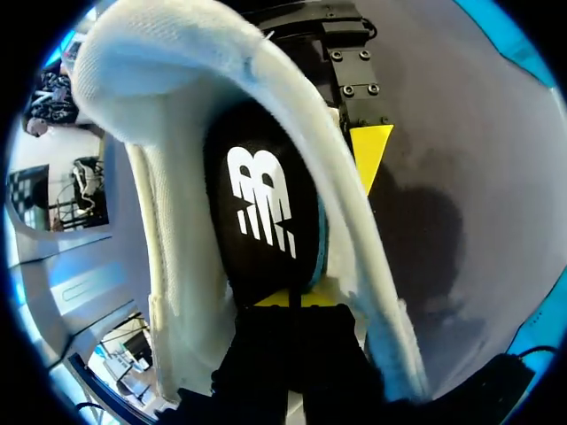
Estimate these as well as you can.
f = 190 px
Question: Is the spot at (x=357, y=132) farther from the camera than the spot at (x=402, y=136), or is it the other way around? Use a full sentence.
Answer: As for the spot at (x=357, y=132) and the spot at (x=402, y=136), the farther away is the spot at (x=402, y=136).

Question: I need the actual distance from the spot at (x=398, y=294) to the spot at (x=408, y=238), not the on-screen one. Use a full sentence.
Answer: The Euclidean distance from the spot at (x=398, y=294) to the spot at (x=408, y=238) measures 1.8 in.

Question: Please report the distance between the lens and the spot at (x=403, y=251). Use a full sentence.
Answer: The spot at (x=403, y=251) lies at roughly 4.5 in from the camera.

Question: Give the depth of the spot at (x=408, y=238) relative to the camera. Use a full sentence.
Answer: The z-distance from the camera to the spot at (x=408, y=238) is 4.4 in.

